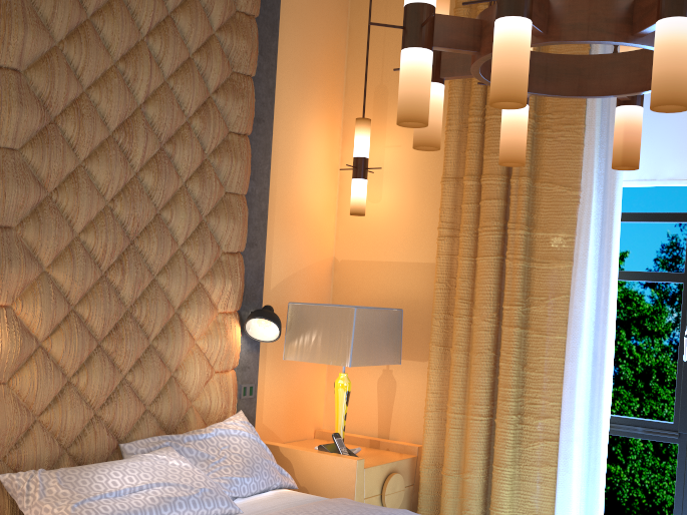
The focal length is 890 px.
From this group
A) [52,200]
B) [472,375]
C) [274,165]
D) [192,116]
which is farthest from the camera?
[274,165]

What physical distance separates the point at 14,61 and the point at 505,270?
243 centimetres

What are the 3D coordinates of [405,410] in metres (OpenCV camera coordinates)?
(0.35, 0.85, 4.92)

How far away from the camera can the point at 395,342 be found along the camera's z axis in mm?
4662

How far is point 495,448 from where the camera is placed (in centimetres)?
437

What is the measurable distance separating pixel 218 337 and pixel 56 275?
98 cm

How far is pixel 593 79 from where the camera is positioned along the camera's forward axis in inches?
110

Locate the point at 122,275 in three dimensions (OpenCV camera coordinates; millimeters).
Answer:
(-938, 76, 3793)

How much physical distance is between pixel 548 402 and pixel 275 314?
1.42 metres

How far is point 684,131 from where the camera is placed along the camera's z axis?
4.42m

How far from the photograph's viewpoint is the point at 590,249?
426cm

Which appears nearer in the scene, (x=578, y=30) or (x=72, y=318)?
(x=578, y=30)

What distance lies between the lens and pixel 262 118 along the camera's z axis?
4604 mm

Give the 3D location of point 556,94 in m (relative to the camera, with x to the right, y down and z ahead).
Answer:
(0.67, -0.51, 2.82)

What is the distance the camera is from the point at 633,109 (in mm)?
2893

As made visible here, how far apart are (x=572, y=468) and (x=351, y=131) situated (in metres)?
2.30

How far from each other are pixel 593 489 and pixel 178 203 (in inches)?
94.0

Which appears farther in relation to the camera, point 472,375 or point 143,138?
point 472,375

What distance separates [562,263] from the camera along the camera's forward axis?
432cm

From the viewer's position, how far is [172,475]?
357 centimetres

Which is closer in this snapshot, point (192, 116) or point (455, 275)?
point (192, 116)

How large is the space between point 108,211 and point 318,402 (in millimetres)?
1953

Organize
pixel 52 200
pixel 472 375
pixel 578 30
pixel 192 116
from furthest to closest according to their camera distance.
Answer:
pixel 472 375 > pixel 192 116 > pixel 52 200 > pixel 578 30
